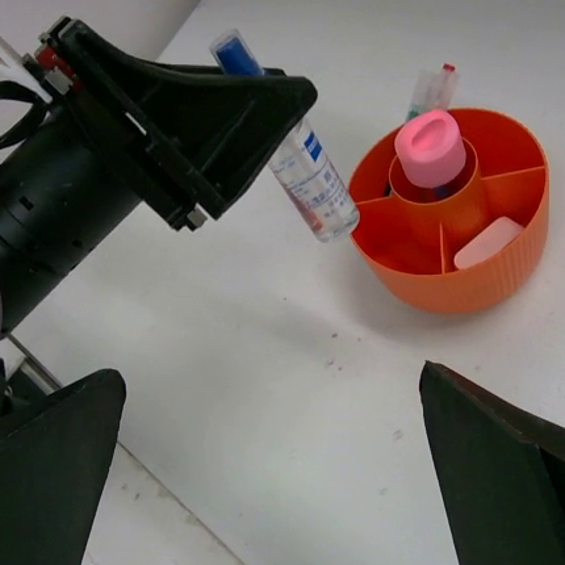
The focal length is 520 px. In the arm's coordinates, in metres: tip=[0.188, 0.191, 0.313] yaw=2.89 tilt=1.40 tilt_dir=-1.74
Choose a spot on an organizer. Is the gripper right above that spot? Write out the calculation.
Organizer: at (410, 234)
Going straight down, the gripper lands at: (453, 511)
Error right in the picture ≈ 0.011 m, after correcting for the viewing angle (in raw pixels, the point is left of the landing spot)
Error up in the picture ≈ 0.200 m
Picture right, in the arm's axes = (cos(yaw), sin(yaw)) = (cos(2.89), sin(2.89)) = (-0.969, 0.249)
Picture up, in the arm's axes = (-sin(yaw), cos(yaw)) = (-0.249, -0.969)
Move = error right * picture right + error up * picture up = 0.011 * (-0.969, 0.249) + 0.200 * (-0.249, -0.969) = (-0.060, -0.191) m
Goal = tip + move = (0.188, 0.191) + (-0.060, -0.191) = (0.128, 0.000) m
Length of the move = sqrt((-0.060)^2 + (-0.191)^2) = 0.200 m
Lined up (within 0.02 m)? 0.200 >= 0.02, so no
